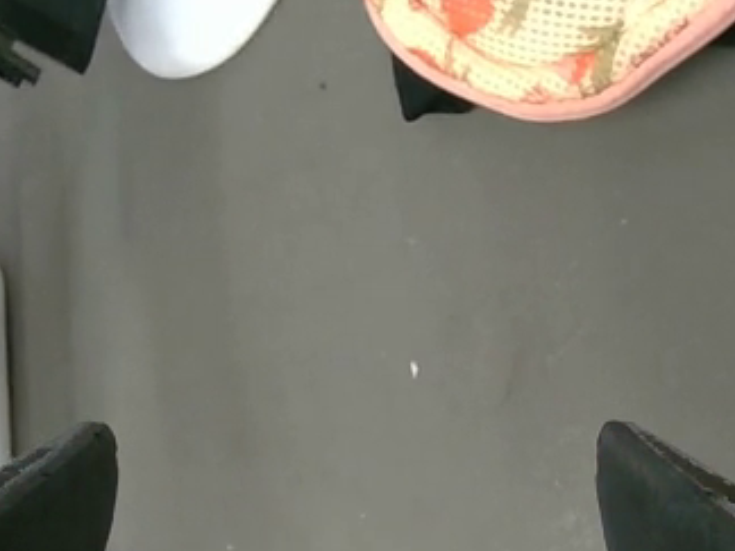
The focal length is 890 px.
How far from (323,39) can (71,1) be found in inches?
6.16

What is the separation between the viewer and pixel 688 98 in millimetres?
282

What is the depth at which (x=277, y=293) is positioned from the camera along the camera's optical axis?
0.425m

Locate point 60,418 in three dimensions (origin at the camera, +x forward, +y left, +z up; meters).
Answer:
(0.581, 0.202, -0.094)

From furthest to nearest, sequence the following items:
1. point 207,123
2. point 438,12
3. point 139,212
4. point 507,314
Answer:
point 139,212, point 207,123, point 507,314, point 438,12

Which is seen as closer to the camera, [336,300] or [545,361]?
[545,361]

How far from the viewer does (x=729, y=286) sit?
0.268 metres

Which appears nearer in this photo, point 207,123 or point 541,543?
point 541,543

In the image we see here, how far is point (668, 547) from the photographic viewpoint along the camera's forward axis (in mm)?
112

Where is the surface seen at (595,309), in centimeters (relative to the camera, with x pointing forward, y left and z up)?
(30.1, -7.7, -1.2)

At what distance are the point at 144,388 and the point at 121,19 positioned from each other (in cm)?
21.6

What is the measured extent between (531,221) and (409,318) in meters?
0.069

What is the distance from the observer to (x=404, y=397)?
1.189ft

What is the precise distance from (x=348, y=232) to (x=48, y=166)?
30.9 centimetres

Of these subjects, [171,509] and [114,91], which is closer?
[171,509]

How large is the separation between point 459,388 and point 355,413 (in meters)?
0.060

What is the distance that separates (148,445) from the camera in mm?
501

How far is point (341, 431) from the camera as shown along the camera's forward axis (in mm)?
388

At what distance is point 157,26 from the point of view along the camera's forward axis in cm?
49.5

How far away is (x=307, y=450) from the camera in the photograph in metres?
0.404

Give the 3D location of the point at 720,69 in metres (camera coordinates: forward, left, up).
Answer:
(0.275, -0.109, 0.063)

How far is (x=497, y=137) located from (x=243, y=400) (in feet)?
0.622

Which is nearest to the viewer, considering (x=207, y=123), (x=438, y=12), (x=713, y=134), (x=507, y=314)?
(x=713, y=134)
